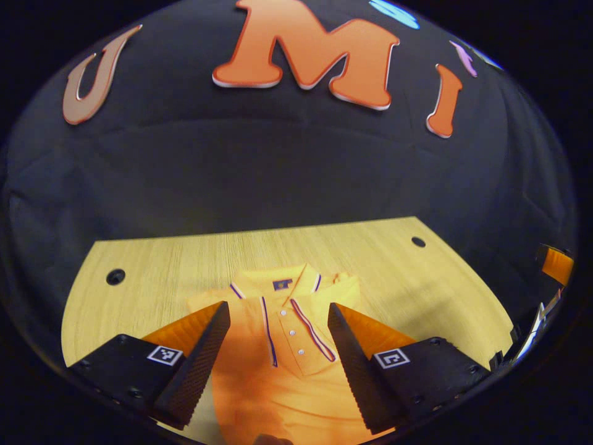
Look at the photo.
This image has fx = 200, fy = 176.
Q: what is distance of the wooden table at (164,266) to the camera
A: Its depth is about 34.9 cm.
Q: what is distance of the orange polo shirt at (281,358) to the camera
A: Its depth is about 22.7 cm.
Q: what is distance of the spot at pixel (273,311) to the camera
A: Its depth is about 30.6 cm.
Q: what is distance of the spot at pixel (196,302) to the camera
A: Its depth is about 29.6 cm.
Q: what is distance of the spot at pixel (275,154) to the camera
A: Its depth is about 36.8 cm.
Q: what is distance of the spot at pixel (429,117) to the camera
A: Its depth is about 38.2 cm.
